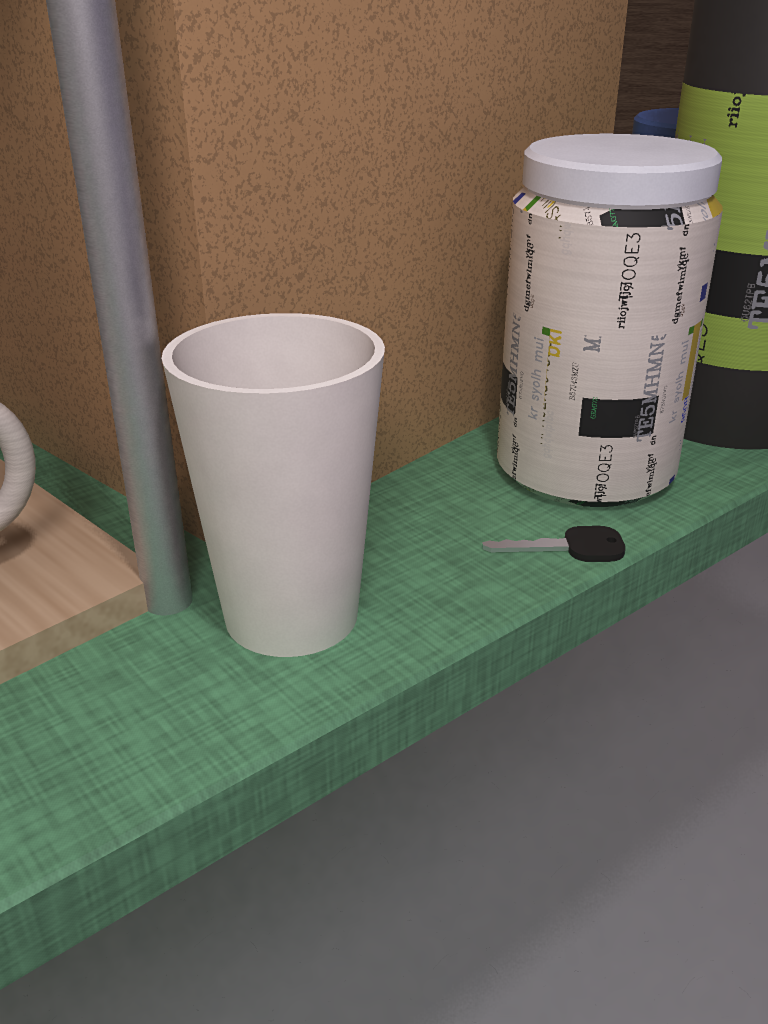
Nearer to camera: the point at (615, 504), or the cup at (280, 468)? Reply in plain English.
That's the cup at (280, 468).
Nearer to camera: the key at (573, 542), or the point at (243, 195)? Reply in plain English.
That's the point at (243, 195).
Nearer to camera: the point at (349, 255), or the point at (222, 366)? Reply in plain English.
That's the point at (222, 366).
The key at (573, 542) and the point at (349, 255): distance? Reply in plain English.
Looks like 14.2 cm.
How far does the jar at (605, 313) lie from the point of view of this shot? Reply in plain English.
Around 35.8 cm.
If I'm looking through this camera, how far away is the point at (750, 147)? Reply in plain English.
About 39.1 cm from the camera.
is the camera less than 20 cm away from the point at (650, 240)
no
